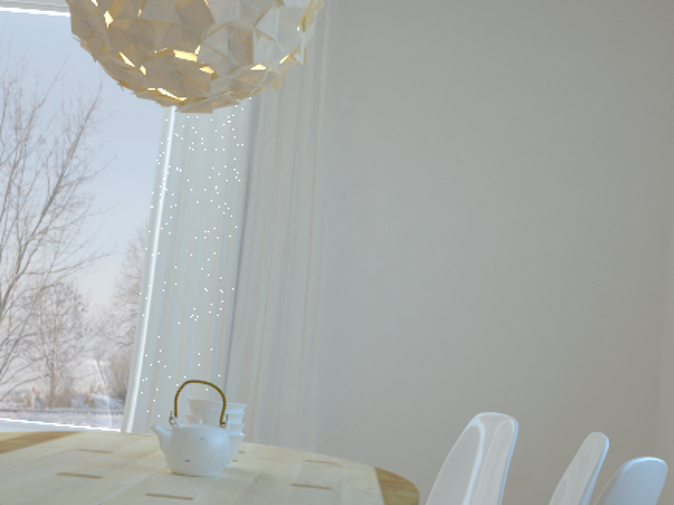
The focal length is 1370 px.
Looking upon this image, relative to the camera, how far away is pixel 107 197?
5.75 m

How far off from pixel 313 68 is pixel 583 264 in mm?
1361

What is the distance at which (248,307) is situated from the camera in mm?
5543

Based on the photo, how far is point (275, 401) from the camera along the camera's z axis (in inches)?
217

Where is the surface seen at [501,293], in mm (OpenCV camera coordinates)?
(668, 167, 5614)

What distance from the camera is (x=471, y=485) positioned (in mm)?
4118

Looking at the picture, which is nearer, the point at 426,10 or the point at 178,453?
the point at 178,453

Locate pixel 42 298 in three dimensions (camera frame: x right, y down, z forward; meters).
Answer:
(-1.23, 0.19, 5.72)

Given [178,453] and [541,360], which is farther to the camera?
[541,360]

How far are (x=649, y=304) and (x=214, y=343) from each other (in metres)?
1.77

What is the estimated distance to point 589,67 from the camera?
5.69 m

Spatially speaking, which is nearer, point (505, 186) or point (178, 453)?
point (178, 453)

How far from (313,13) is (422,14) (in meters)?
2.49

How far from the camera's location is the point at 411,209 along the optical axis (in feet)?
18.5

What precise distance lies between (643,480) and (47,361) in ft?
12.5

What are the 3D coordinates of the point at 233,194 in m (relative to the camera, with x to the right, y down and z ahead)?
(-0.42, -0.24, 5.56)

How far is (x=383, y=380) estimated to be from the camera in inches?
220

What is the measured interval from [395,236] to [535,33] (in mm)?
1026

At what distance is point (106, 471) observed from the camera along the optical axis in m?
2.95

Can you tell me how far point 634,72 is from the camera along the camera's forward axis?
18.6 ft

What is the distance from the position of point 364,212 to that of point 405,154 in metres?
0.30
